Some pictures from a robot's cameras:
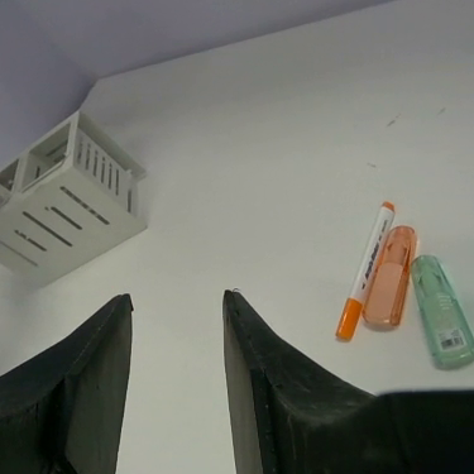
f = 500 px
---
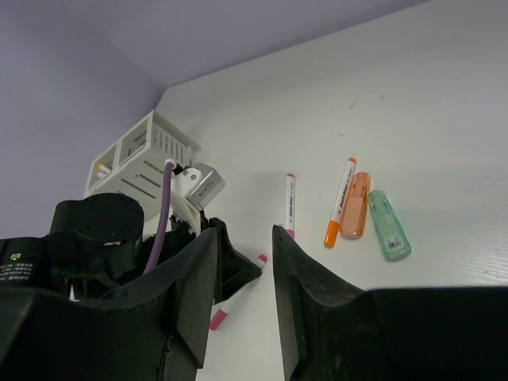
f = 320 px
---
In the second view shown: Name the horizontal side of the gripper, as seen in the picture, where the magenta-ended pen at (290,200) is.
right
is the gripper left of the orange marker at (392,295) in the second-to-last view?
yep
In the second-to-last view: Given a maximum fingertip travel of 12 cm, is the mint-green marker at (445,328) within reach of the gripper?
nope
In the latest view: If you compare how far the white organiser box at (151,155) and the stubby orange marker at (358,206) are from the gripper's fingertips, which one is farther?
the white organiser box
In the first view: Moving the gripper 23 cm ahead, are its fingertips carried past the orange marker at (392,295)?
yep
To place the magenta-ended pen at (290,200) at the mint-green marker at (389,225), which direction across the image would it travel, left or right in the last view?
right
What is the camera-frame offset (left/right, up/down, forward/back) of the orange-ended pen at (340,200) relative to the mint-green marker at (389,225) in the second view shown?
3.6 cm left, then 2.5 cm up, then 6.1 cm forward
